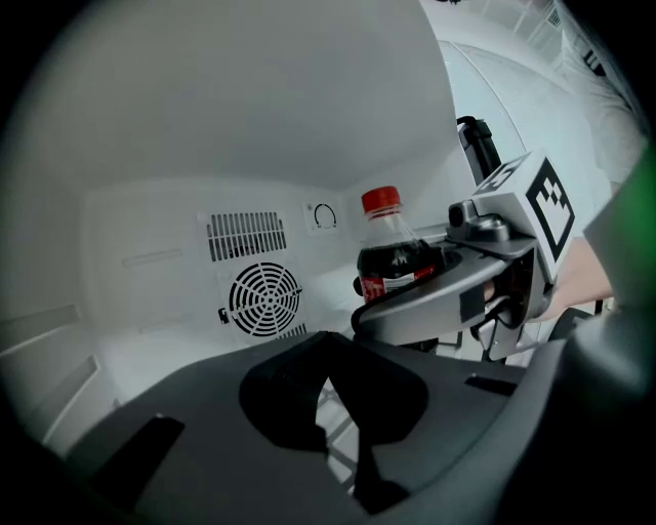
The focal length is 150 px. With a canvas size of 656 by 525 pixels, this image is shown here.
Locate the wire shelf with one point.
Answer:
(333, 415)

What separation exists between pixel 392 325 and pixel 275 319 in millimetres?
134

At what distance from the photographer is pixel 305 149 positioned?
0.133 meters

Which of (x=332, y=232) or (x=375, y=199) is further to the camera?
(x=332, y=232)

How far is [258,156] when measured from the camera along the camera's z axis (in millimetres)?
123

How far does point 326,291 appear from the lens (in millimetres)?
225

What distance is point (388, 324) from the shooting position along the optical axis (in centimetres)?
7.4

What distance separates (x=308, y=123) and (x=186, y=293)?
179 millimetres

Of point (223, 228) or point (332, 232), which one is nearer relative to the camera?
point (223, 228)

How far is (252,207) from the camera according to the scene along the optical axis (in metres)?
0.159

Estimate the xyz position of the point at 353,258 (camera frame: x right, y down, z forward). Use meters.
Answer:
(0.043, -0.004, 0.275)

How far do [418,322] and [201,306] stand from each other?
0.554ft

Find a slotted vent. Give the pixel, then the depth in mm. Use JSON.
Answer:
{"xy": [244, 235], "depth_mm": 151}

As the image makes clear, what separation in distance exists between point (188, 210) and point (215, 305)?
0.093 m

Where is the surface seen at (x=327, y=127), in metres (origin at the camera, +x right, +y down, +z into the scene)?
(-0.001, -0.117, 0.111)

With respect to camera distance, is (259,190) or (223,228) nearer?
(223,228)

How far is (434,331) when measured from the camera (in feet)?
0.231

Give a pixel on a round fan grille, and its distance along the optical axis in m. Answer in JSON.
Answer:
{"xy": [263, 295], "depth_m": 0.156}

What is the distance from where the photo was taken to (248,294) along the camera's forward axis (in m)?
0.145

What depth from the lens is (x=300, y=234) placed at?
0.203 metres
